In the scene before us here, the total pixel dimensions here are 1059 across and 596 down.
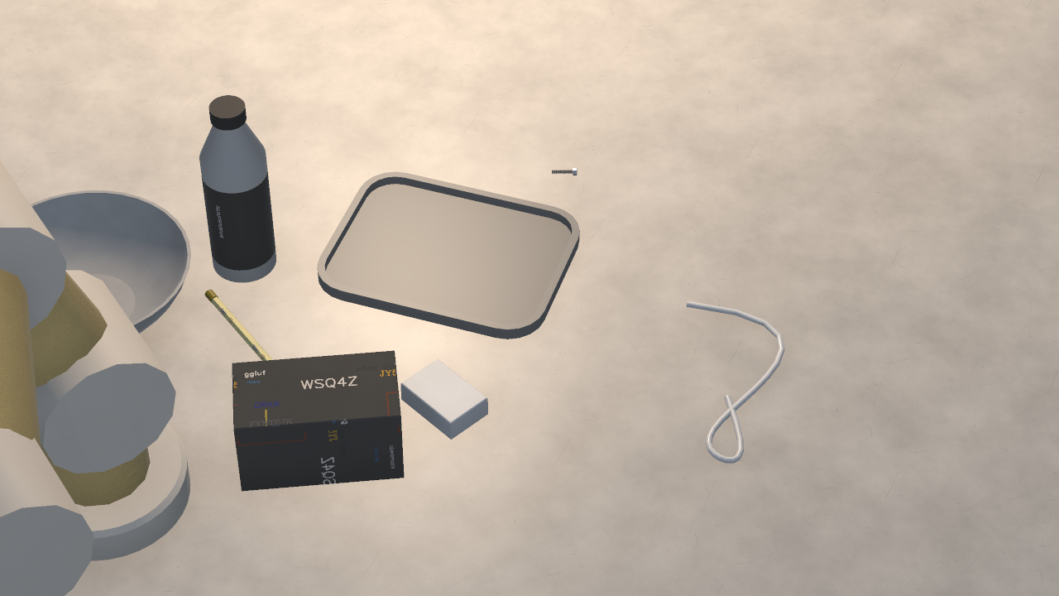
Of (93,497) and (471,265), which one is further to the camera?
(471,265)

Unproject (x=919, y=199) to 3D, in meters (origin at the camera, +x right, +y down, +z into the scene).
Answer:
(0.356, -0.090, 2.018)

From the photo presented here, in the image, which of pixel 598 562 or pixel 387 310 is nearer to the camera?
pixel 598 562

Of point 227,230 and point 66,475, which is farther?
point 227,230

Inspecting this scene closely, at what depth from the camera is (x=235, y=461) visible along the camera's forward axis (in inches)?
70.36

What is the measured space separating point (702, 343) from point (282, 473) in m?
0.381

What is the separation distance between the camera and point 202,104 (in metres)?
2.107

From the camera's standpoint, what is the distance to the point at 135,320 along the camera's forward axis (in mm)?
1893

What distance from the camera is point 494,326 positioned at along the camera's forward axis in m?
1.882

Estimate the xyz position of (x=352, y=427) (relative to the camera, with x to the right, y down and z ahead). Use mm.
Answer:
(-138, 101, 1726)

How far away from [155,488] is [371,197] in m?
0.404

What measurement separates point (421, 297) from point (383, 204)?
0.125 m

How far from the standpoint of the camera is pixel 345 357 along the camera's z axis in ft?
5.799

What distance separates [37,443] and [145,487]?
0.963 feet

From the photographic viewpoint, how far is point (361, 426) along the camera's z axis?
1.727 m

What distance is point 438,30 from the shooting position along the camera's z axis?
2.192 m

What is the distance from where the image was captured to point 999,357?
1877 mm
